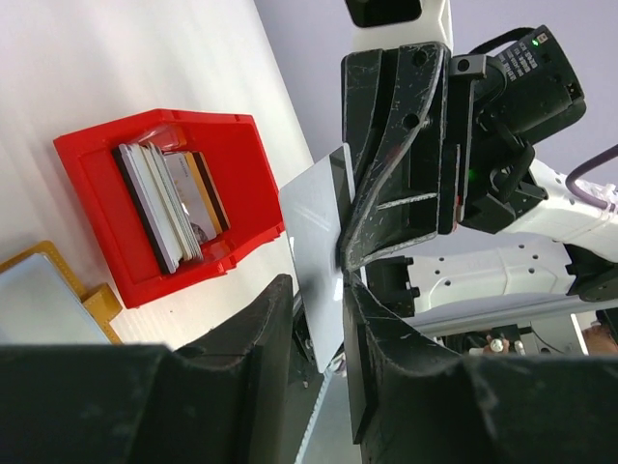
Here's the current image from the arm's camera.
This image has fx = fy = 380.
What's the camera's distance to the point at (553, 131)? The point at (553, 131) appears at a camera distance of 27.0 centimeters.
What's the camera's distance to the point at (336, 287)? The point at (336, 287) appears at a camera distance of 16.0 centimeters.
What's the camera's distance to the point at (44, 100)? The point at (44, 100) appears at a camera distance of 26.3 centimeters.
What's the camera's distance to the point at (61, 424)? The point at (61, 424) appears at a camera distance of 3.0 centimeters.
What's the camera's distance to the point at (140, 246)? The point at (140, 246) appears at a camera distance of 25.6 centimeters.
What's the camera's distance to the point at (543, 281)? The point at (543, 281) appears at a camera distance of 45.4 centimeters.
